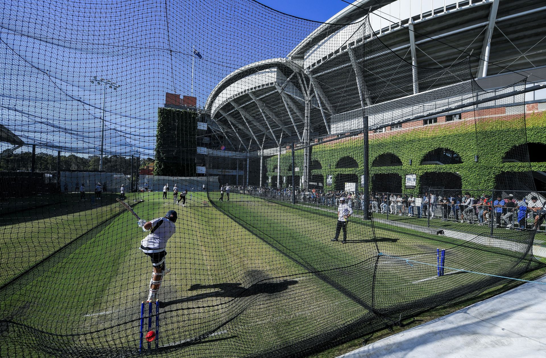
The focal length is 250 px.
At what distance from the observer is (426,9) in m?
15.9

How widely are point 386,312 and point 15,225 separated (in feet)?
42.4

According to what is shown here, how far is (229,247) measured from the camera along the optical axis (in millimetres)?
7410

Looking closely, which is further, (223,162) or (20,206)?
(20,206)

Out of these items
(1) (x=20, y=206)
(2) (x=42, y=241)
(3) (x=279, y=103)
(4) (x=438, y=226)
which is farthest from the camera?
(3) (x=279, y=103)

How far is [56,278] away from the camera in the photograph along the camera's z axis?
507cm

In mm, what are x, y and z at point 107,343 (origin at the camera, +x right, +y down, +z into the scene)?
(-1947, 1940, 2885)

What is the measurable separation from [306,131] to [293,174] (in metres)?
4.88

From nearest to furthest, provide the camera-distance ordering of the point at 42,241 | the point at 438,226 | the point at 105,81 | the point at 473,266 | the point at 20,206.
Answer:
the point at 105,81 < the point at 473,266 < the point at 42,241 < the point at 438,226 < the point at 20,206

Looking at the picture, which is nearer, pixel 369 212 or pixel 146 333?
pixel 146 333

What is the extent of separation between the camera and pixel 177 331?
326 centimetres

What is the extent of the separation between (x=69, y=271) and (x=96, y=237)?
10.7 feet

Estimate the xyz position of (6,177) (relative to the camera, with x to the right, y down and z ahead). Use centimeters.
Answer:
(-1433, -7, 1316)

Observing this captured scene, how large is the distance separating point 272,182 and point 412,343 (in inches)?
969

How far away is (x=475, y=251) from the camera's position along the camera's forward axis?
268 inches

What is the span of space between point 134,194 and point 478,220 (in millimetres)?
19025

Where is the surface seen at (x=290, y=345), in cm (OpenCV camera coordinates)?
(20, 195, 287)

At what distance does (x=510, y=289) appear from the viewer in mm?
4461

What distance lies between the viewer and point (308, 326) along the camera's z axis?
3297 mm

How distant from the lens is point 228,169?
51.9 feet

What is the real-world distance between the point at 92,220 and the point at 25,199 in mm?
7948

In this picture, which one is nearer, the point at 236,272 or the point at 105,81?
the point at 105,81

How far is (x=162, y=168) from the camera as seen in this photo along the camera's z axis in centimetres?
907
